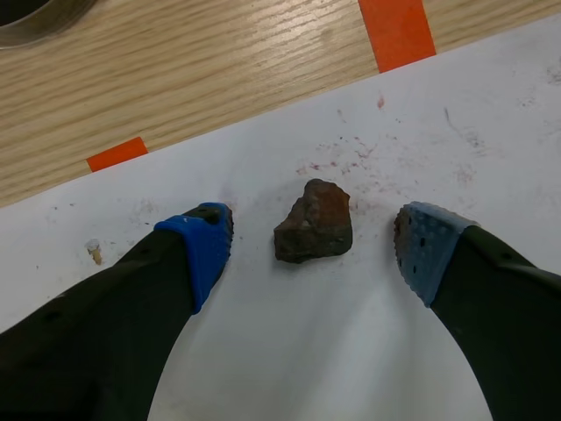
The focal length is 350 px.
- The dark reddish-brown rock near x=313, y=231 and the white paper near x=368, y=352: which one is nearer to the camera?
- The dark reddish-brown rock is nearer the lens.
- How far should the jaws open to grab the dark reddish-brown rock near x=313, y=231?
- Something like 2.2 cm.
